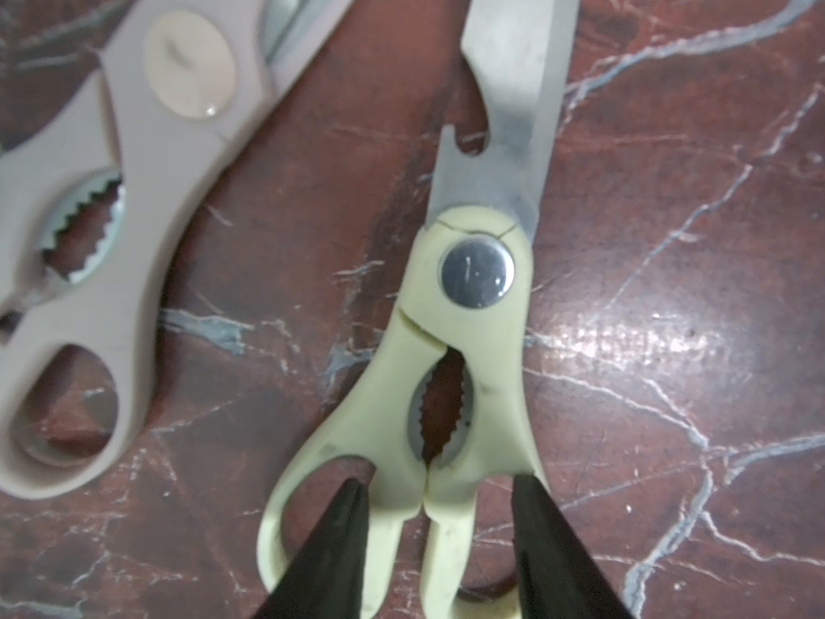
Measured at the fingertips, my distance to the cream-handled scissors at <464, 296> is 5.0cm.
